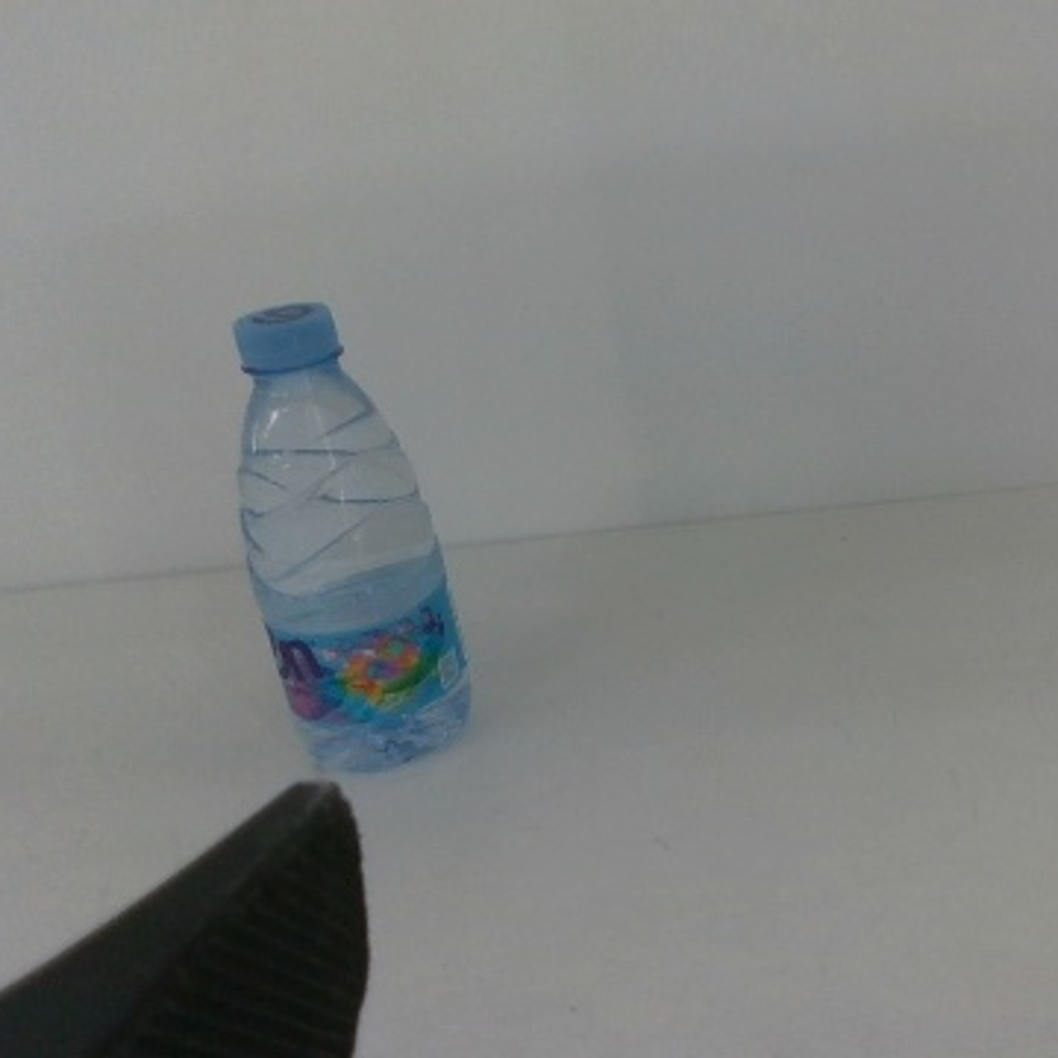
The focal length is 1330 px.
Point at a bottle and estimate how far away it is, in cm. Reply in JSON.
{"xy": [348, 568], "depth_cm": 44.7}
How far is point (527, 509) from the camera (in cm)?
65.6
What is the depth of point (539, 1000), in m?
0.367
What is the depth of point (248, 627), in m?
0.590
